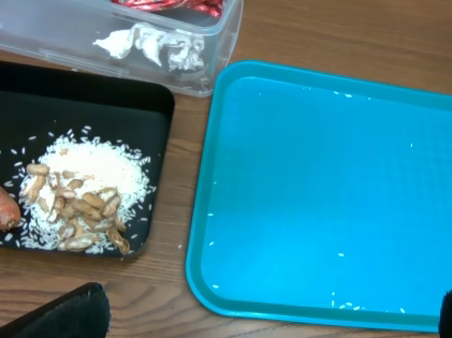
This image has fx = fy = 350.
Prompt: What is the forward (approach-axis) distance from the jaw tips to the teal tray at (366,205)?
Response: 27.6 centimetres

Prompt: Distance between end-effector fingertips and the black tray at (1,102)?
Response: 41.8 centimetres

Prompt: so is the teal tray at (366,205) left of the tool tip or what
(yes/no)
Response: no

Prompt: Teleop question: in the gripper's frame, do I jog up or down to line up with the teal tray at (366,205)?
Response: down

